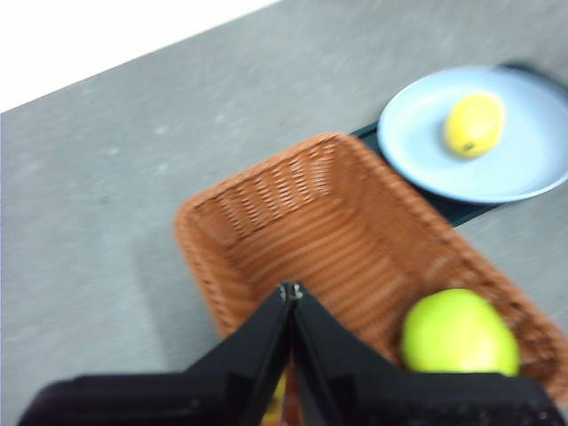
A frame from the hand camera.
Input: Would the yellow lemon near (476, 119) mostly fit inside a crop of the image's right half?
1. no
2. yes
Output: 2
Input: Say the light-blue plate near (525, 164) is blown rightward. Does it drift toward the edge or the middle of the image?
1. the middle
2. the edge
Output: 2
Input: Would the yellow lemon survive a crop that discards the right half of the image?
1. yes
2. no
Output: 2
